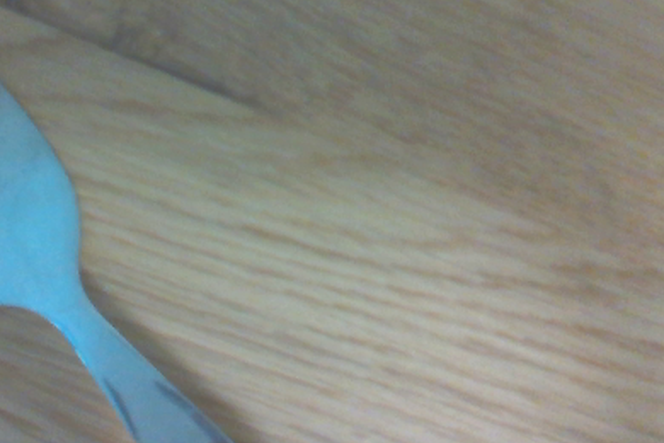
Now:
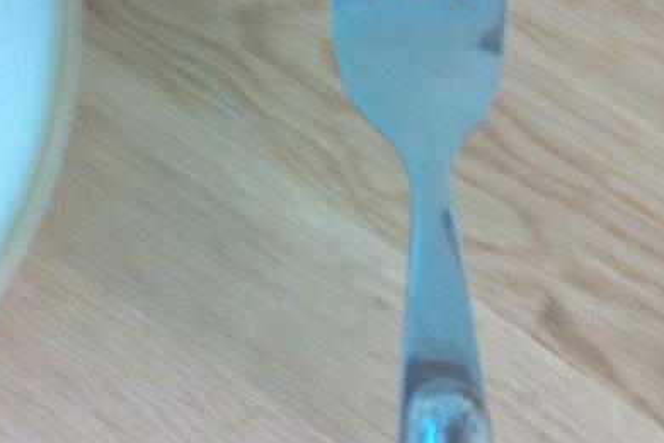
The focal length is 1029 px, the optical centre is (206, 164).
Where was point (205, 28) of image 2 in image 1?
out of view
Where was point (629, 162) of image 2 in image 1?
out of view
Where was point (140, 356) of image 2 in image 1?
out of view
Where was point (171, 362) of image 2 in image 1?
out of view
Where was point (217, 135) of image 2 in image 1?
out of view
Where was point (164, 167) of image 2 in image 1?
out of view
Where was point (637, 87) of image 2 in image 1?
out of view
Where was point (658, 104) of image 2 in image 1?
out of view
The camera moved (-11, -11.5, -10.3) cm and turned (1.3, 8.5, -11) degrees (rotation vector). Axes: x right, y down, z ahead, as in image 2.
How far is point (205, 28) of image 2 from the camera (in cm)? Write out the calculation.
Match in image 1: out of view, so can't triangulate
Depth by eye ≈ 25.8 cm
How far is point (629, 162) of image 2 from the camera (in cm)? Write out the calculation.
Match in image 1: out of view, so can't triangulate
Depth by eye ≈ 27.4 cm
